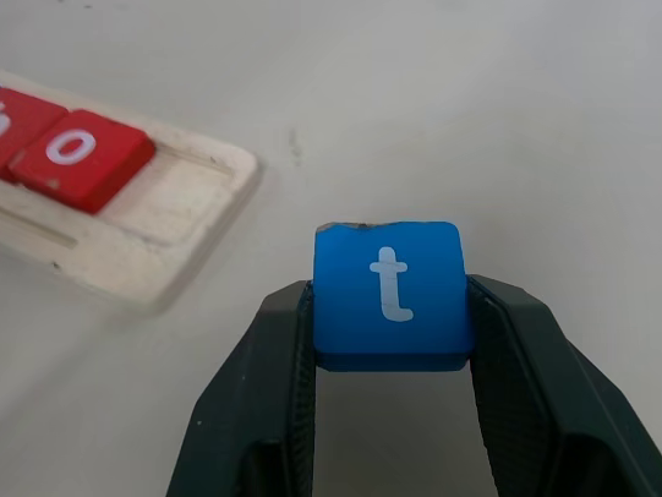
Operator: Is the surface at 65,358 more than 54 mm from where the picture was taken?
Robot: yes
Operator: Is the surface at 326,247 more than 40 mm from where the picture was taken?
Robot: yes
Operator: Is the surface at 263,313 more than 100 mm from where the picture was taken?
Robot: no
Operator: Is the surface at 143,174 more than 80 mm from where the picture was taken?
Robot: yes
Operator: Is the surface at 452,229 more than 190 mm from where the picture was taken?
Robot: no
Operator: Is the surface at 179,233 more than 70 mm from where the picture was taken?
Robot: yes
